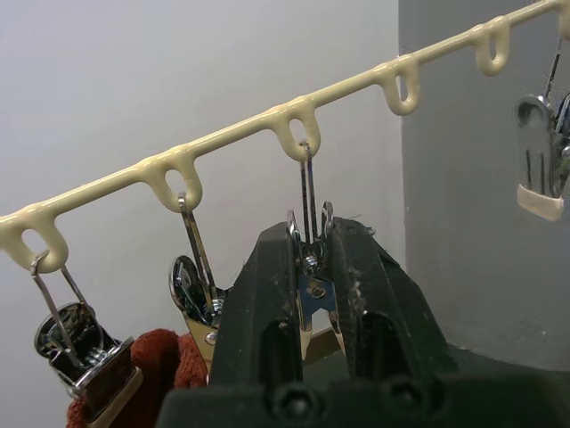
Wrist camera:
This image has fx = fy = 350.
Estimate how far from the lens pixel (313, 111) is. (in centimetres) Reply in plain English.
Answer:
Relative to the camera, pixel (313, 111) sits at a depth of 12.8 cm.
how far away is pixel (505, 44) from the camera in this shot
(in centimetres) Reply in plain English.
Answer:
The distance from the camera to pixel (505, 44) is 15.3 cm.
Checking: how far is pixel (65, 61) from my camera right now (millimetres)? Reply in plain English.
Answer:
In camera coordinates, pixel (65, 61) has a depth of 552 mm.
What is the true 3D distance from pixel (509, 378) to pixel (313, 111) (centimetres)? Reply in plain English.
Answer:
The real-world distance between pixel (509, 378) and pixel (313, 111) is approximately 10.1 cm.
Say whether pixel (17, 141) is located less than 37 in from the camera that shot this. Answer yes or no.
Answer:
yes
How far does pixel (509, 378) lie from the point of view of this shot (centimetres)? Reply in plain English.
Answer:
The distance from the camera to pixel (509, 378) is 5.1 cm.
